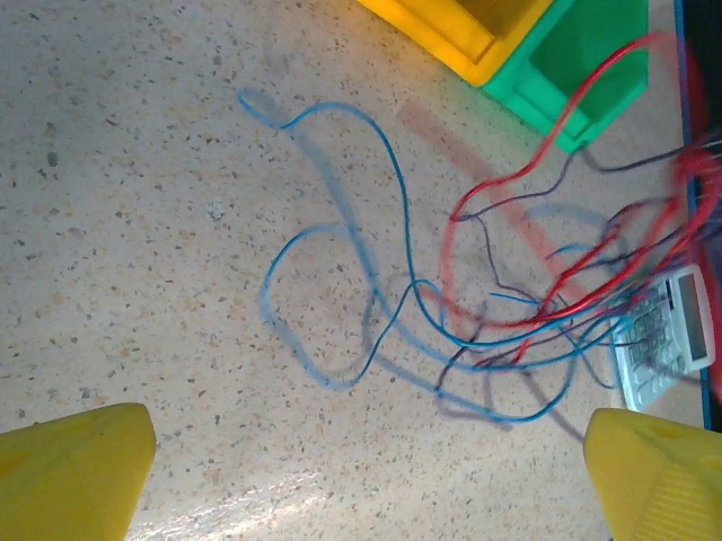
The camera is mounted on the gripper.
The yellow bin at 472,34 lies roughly 24cm from the fingertips.
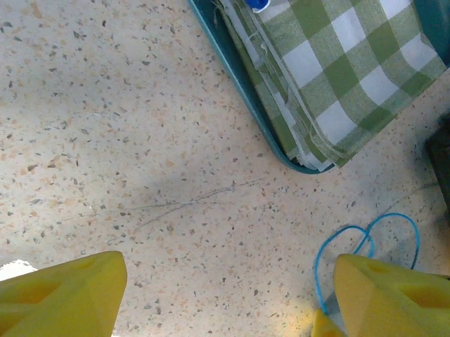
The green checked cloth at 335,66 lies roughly 17cm from the fingertips.
